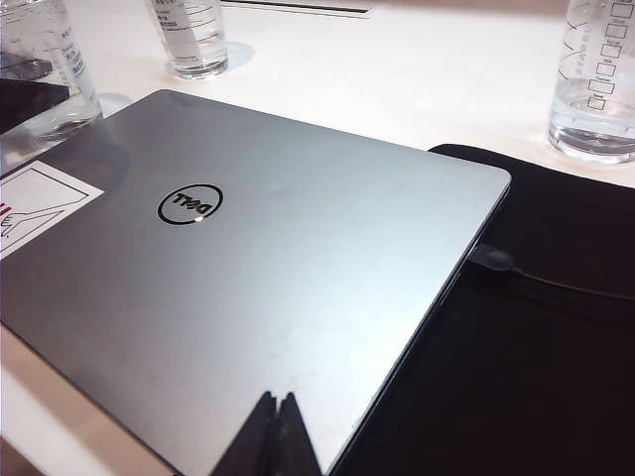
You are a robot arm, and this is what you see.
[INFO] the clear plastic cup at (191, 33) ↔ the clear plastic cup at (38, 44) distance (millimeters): 144
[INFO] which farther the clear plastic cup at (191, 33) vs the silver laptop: clear plastic cup
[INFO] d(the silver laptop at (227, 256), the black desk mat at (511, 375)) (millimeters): 150
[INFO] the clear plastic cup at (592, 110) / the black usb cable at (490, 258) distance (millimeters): 140
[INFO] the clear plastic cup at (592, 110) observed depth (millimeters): 290
